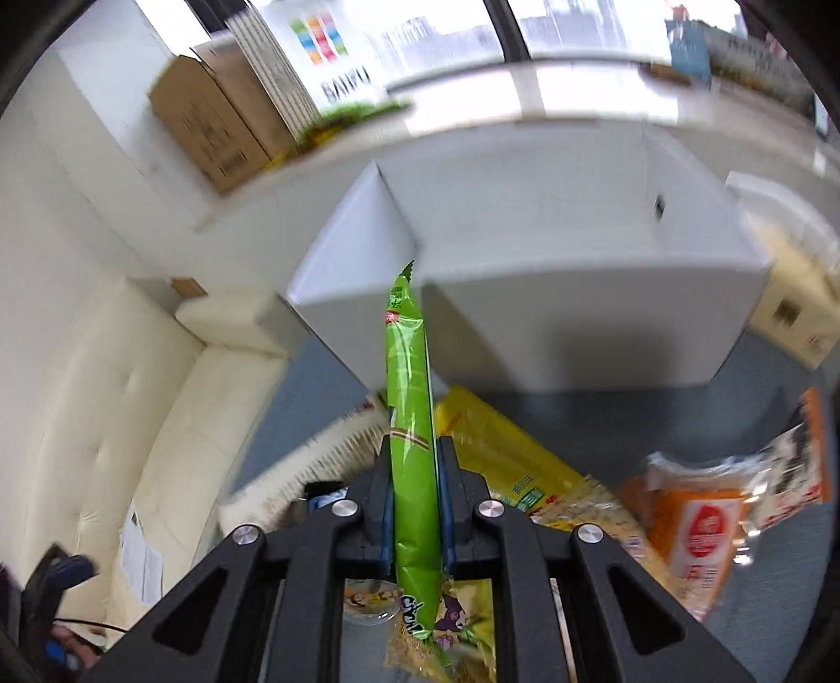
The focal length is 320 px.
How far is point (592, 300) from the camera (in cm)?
13.5
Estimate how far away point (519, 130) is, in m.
0.23
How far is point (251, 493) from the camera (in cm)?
18.1
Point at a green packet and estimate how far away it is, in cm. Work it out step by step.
Pixel: (412, 458)
Endpoints: (391, 451), (435, 449)
Apparent span = √((435 − 391)² + (451 − 449)²) = 44 px
Real span ≈ 1.3 cm
Distance from the camera = focal length × real span / apparent span = 320 × 1.3 / 44 = 9.5 cm
